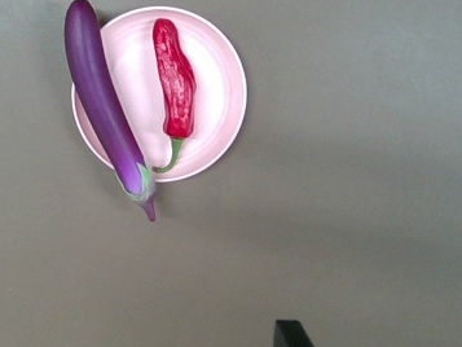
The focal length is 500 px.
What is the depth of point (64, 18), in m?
0.578
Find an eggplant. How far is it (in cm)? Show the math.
Position in the image: (83, 38)
Opposite edges: (69, 7), (140, 204)
Apparent size = √((140 − 69)² + (204 − 7)²) = 209 px
True size ≈ 22.5 cm
Distance from the camera = focal length × true size ÷ apparent size = 500 × 22.5 ÷ 209 = 53.8 cm
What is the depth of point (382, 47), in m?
0.585
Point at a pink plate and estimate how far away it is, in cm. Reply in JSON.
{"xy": [126, 36], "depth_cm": 57.4}
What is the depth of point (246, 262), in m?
0.637
